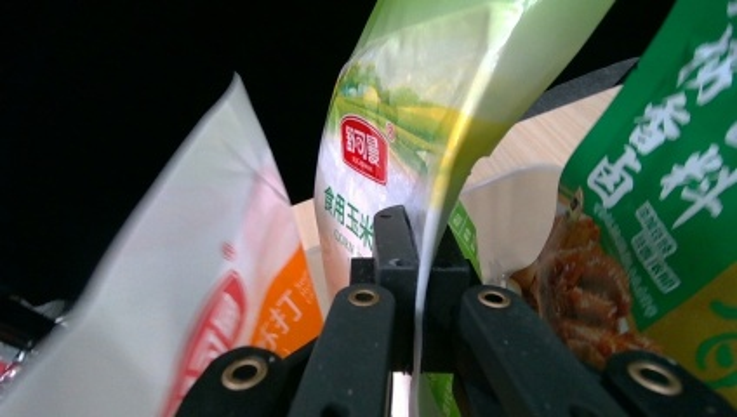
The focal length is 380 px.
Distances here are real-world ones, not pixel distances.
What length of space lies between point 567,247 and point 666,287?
6.4 cm

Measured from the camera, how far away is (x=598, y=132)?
0.604ft

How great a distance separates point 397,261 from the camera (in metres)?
0.081

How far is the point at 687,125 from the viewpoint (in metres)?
0.141

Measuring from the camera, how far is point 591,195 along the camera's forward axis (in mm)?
181

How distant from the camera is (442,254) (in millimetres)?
83

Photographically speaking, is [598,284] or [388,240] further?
[598,284]

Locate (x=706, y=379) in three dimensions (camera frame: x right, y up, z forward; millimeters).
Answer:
(102, -51, 113)

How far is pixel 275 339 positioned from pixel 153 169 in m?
0.813

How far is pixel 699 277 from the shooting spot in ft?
0.396

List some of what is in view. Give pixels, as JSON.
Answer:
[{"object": "orange-and-white packet", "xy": [200, 287]}, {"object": "light-green packet", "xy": [409, 131]}]

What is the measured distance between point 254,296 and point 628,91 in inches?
7.39

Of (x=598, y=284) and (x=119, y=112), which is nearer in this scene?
(x=598, y=284)

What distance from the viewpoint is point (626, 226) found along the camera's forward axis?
157mm

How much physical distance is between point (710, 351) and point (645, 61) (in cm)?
12.5

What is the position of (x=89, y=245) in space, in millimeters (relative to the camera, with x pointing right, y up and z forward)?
(-694, -90, 935)

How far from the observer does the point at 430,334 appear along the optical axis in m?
0.080
